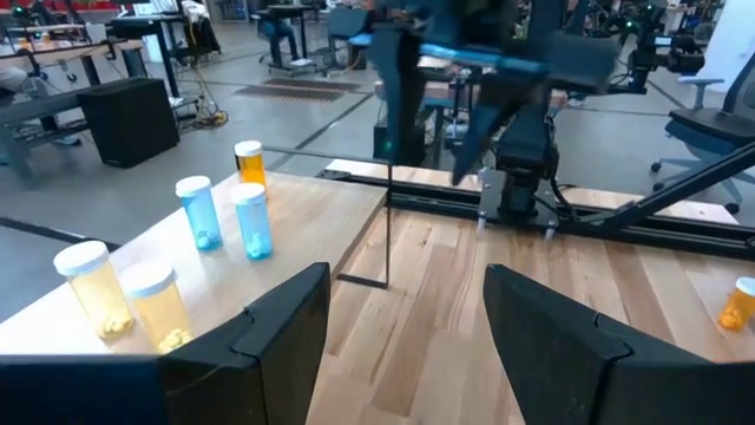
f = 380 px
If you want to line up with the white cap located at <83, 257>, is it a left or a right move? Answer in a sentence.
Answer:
Aligning the TCP with the white cap located at <83, 257> requires a shift to the left.
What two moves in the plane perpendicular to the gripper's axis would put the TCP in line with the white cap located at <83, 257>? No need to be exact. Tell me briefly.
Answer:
Shift 0.19 m to the left and 0.05 m down.
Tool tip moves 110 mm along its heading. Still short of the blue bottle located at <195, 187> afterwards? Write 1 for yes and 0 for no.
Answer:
1
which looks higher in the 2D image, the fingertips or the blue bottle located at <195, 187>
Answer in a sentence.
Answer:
In the 2D image, the blue bottle located at <195, 187> appears higher than the fingertips.
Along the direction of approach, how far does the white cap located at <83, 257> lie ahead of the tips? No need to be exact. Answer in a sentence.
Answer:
The remaining forward travel before the fingers are even with the white cap located at <83, 257> is 0.11 m.
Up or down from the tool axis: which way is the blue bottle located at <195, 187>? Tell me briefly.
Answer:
Move the gripper down.
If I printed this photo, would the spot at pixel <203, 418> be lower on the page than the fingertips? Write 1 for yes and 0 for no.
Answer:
1.
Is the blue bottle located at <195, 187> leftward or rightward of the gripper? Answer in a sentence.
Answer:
To reach the blue bottle located at <195, 187>, the hand has to go left.
